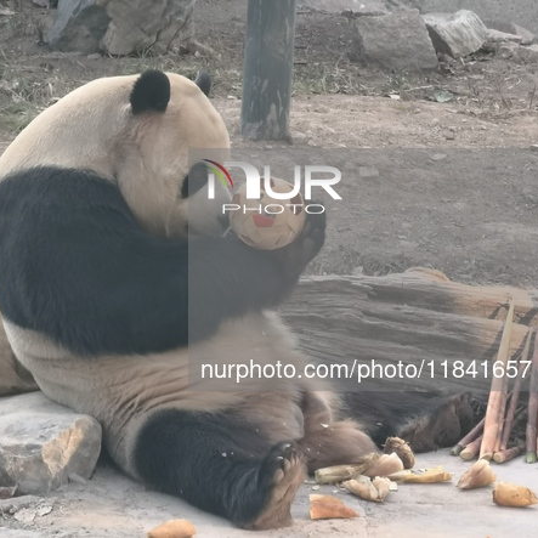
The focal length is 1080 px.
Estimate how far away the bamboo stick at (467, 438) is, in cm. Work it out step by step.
Endpoints: (450, 453), (485, 419)
Actual span ≈ 18.0 cm
Span in pixels = √((485 − 450)² + (453 − 419)²) = 49 px
Depth = focal length × actual span / span in pixels = 1080 × 18.0 / 49 = 396.7 cm
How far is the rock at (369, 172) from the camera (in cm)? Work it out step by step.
Endpoints: (358, 172), (379, 172)
Actual span ≈ 13.6 cm
Span in pixels = 379 − 358 = 21 px
Depth = focal length × actual span / span in pixels = 1080 × 13.6 / 21 = 699.4 cm
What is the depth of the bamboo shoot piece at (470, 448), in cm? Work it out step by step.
Endpoints: (460, 457), (482, 435)
Actual span ≈ 11.0 cm
Span in pixels = √((482 − 460)² + (457 − 435)²) = 31 px
Depth = focal length × actual span / span in pixels = 1080 × 11.0 / 31 = 383.2 cm
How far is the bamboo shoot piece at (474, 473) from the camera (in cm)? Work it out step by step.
Endpoints: (459, 478), (495, 478)
Actual span ≈ 11.7 cm
Span in pixels = 495 − 459 = 36 px
Depth = focal length × actual span / span in pixels = 1080 × 11.7 / 36 = 351.0 cm
